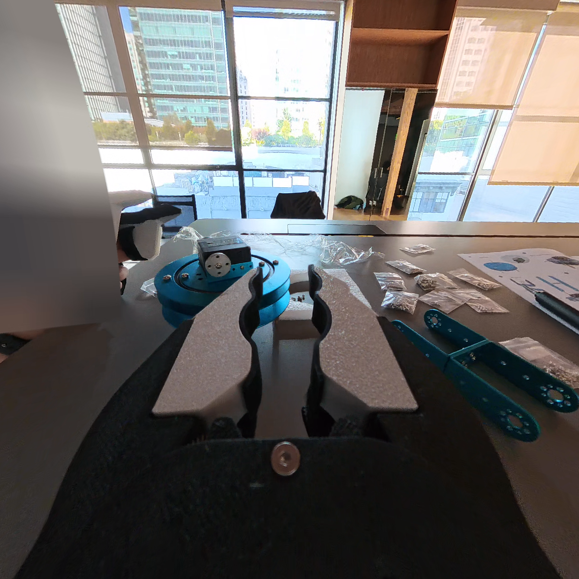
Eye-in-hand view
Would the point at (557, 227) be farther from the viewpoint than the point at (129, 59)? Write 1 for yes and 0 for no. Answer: 0
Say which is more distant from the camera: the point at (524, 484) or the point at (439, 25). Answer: the point at (439, 25)
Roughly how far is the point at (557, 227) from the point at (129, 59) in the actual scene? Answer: approximately 410.7 cm
